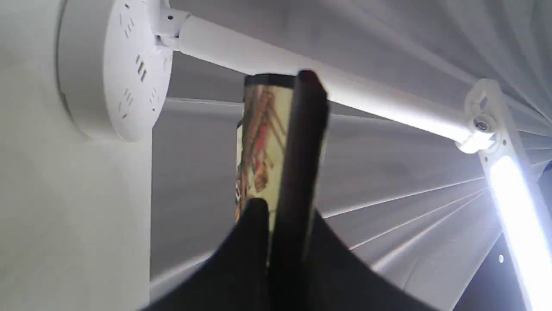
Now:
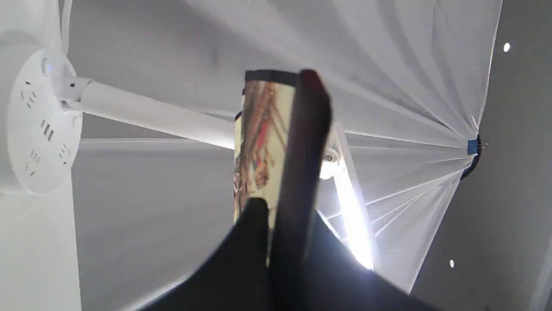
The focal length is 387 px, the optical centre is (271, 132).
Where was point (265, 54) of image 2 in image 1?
[341, 18]
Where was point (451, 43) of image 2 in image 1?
out of view
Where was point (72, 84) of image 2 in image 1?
[170, 17]
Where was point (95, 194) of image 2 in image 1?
[156, 153]
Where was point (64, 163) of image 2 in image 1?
[153, 110]
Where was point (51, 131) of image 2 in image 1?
[144, 70]
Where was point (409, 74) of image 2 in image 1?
[502, 50]
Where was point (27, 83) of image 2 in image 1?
[127, 6]
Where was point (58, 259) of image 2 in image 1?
[136, 216]
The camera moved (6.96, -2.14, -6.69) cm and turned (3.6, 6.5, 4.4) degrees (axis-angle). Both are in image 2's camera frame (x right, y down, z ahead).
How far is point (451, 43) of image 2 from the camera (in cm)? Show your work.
Same point in image 1: out of view, so can't triangulate
Depth ≈ 135.0 cm
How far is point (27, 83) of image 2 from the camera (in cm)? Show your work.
Same point in image 1: (127, 6)
Lens distortion: small
With the camera's turn undone = (127, 6) rotated by (-3.6, -6.5, -4.4) degrees = (69, 40)
Parallax in y = 40 - 83 = -43 px
Pixels from centre = 40 - 132 = -92 px
Depth = (focal length × move down - pixels from centre × move ahead) / parallax = (387 × (-2.14) - (-92) × (-6.69)) / (-43) = (-828.18 - 615.48) / (-43) = -1443.66 / (-43) = 33.6 cm
